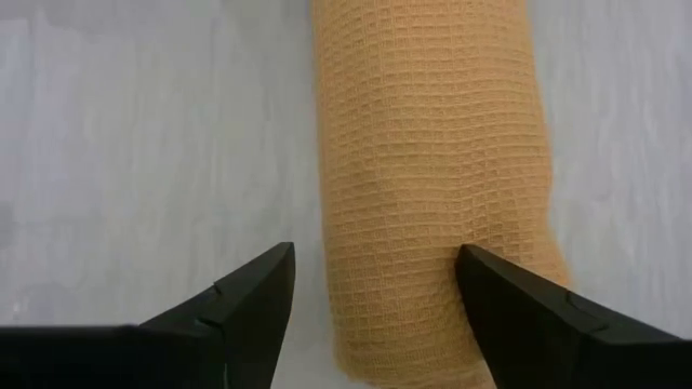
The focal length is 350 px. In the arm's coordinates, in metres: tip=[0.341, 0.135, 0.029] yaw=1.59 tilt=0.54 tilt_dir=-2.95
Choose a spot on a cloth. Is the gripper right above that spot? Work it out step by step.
Cloth: pixel (433, 162)
Spot straight below the gripper: (382, 255)
Offset right in the image ≈ 0.017 m
Offset up in the image ≈ 0.030 m
Image right, in the arm's axes = (cos(yaw), sin(yaw)) = (cos(1.59), sin(1.59)) = (-0.019, 1.000)
Image up, in the arm's axes = (-sin(yaw), cos(yaw)) = (-1.000, -0.019)
Move = offset right * image right + offset up * image up = 0.017 * (-0.019, 1.000) + 0.030 * (-1.000, -0.019) = (-0.030, 0.016) m
New position = tip + move = (0.341, 0.135) + (-0.030, 0.016) = (0.311, 0.151) m
Length of the move = sqrt((-0.030)^2 + 0.016^2) = 0.034 m
Lined up (within 0.02 m)? 0.034 >= 0.02, so no
